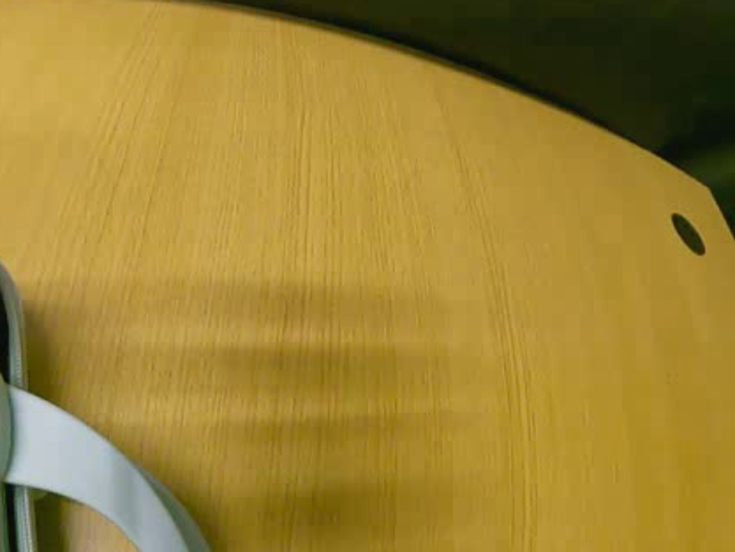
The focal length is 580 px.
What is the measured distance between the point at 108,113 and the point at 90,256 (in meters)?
0.14

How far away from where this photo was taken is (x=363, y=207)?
378mm

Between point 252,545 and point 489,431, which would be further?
point 489,431

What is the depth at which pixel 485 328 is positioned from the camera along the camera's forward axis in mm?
359

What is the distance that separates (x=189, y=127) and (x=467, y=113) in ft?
0.87

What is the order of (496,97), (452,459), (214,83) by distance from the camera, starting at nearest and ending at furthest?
(452,459), (214,83), (496,97)

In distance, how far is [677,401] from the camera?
419mm

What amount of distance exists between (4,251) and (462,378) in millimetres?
275

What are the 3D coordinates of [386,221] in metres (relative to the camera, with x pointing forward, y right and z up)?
(0.378, 0.014, 0.041)

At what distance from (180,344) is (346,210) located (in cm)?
15.5

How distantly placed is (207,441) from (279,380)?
0.175 ft

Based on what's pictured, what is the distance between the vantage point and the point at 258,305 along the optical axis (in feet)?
0.99

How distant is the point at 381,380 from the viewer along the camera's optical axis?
1.002 ft

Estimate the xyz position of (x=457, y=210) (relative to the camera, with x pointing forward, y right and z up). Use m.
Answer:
(0.415, 0.068, 0.056)

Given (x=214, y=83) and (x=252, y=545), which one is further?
(x=214, y=83)

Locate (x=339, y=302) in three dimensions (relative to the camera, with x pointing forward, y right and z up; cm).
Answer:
(32.4, -1.6, -1.7)

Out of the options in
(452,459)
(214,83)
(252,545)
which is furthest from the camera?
(214,83)

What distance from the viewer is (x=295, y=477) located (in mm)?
254

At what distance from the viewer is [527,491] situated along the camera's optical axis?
0.31 metres

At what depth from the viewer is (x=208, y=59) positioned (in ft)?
1.41

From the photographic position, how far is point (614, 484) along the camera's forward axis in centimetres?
33.9

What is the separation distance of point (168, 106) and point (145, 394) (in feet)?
0.80

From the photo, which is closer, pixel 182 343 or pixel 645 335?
pixel 182 343
